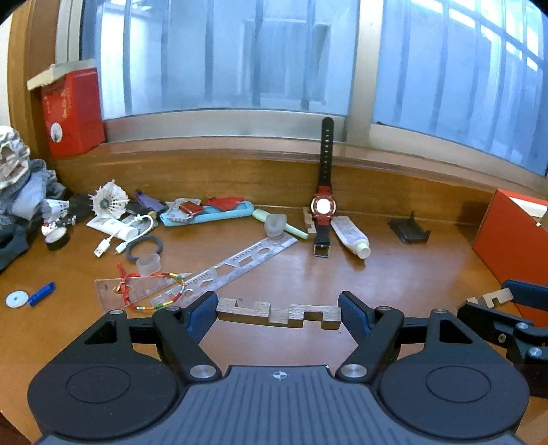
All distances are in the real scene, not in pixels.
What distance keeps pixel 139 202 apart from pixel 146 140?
171 millimetres

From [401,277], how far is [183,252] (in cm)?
28.8

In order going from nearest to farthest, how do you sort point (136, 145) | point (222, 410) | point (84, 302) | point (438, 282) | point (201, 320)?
point (222, 410) → point (201, 320) → point (84, 302) → point (438, 282) → point (136, 145)

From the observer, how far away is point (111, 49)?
0.43 metres

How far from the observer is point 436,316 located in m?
0.08

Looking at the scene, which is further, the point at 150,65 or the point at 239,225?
the point at 150,65

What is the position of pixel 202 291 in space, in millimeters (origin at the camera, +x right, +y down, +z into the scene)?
(-87, 62, 272)

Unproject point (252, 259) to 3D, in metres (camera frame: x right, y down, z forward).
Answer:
(-0.035, 0.030, 0.321)

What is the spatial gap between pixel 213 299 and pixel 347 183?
324 mm

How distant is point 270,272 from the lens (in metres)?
0.30

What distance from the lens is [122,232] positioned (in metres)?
0.32

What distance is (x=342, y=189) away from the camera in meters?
0.40

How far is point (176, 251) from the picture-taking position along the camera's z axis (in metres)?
0.32

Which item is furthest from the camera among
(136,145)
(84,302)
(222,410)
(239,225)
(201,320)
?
(136,145)

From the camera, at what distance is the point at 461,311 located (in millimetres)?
127

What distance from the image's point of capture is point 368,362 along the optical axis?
62 millimetres

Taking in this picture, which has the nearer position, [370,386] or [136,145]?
[370,386]

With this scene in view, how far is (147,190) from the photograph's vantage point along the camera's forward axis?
406 mm

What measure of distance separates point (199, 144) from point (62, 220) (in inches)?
11.47

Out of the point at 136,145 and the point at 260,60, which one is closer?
the point at 136,145

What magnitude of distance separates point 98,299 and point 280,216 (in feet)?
0.88

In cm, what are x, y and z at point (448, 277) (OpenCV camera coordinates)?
(24.0, 6.0, 30.7)

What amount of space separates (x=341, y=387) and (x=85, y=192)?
1.768 feet
